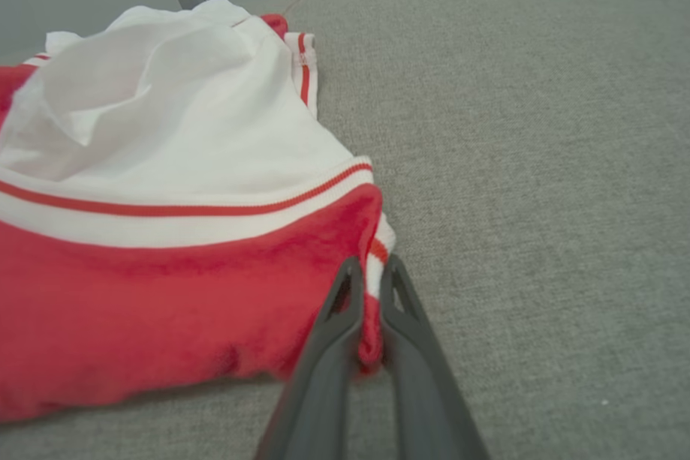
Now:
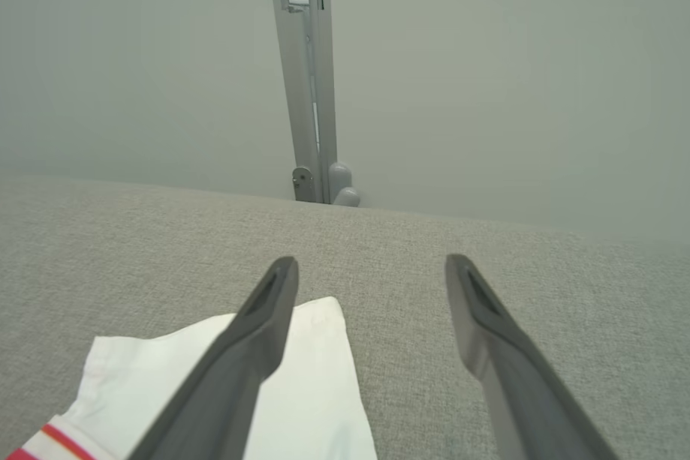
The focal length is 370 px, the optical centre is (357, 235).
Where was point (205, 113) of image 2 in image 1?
[85, 3]
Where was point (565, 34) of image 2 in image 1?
out of view
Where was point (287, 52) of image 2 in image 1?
out of view
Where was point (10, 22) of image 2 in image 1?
out of view
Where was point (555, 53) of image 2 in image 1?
out of view
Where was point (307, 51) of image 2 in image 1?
out of view
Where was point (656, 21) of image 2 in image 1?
out of view
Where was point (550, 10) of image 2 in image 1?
out of view
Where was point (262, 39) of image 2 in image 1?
out of view
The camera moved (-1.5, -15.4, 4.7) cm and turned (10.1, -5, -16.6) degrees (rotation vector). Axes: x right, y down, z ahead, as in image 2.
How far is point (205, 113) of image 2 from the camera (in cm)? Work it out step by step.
Match in image 1: (85, 3)
Lens distortion: too large to triangulate
Depth ≈ 59.3 cm
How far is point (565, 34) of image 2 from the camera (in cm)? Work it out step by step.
Match in image 1: out of view, so can't triangulate
Depth ≈ 44.1 cm
